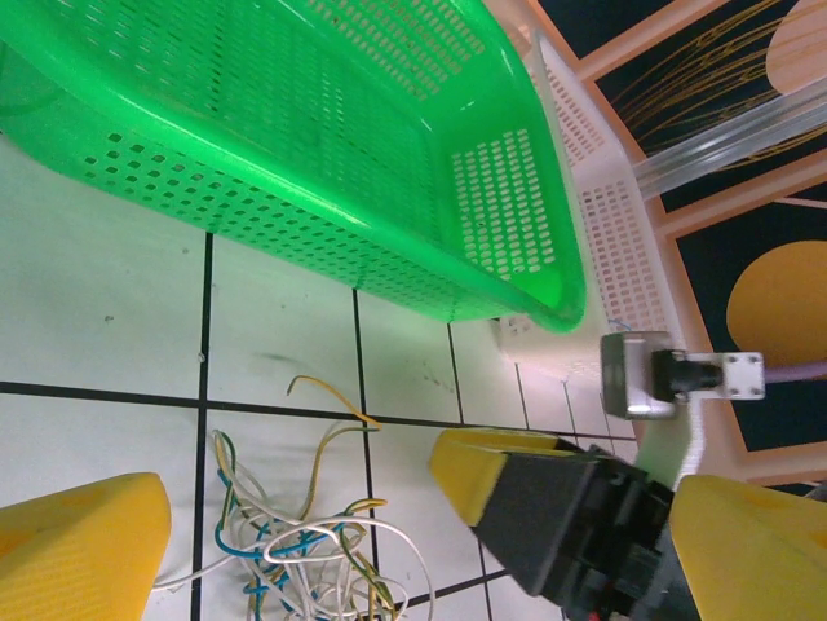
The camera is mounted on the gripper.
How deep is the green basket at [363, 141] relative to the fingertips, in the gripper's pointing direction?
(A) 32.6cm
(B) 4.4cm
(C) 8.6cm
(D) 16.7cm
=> A
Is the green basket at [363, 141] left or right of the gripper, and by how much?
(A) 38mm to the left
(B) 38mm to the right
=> A
